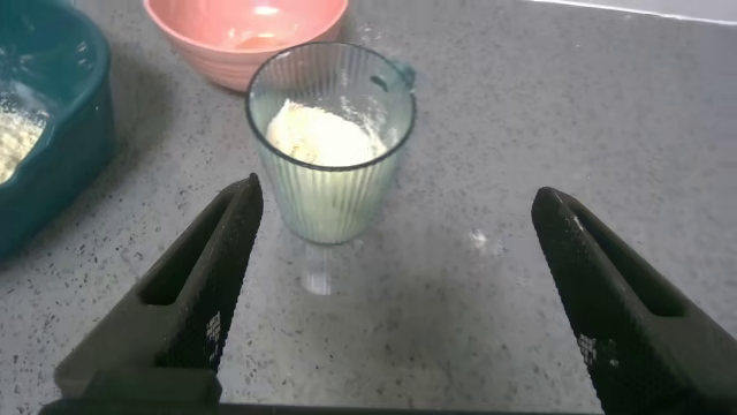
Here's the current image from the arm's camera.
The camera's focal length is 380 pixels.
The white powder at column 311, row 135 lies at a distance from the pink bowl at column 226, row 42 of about 6.8 inches.
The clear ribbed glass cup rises 4.1 inches from the work surface.
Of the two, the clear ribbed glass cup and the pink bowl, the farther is the pink bowl.
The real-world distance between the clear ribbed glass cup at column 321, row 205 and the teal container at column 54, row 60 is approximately 9.2 inches.
